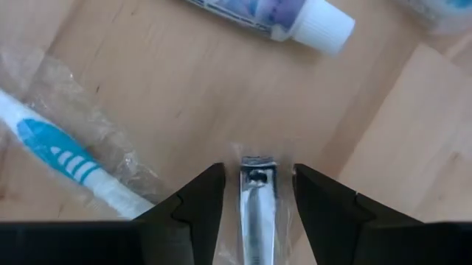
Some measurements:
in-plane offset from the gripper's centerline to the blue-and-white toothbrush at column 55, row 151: 0.081 m to the left / 0.018 m up
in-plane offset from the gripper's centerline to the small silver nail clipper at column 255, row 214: 0.002 m to the left / 0.015 m down
